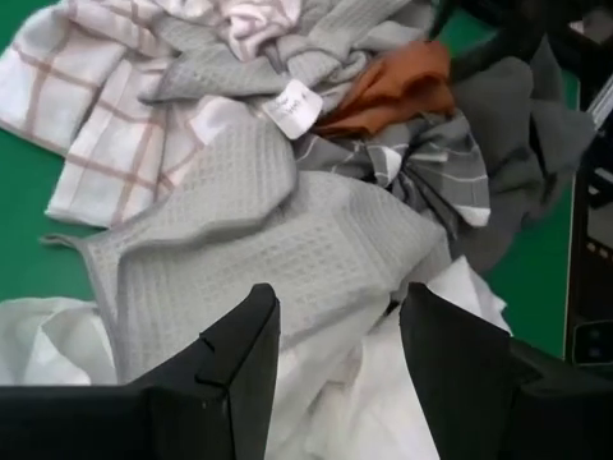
> Along the tool's pointing axis, how far past the tip is the light grey towel seen at (272, 243)?
0.15m
> Is the light grey towel seen at (272, 243) rightward of where the gripper currently is? Return a boolean.
false
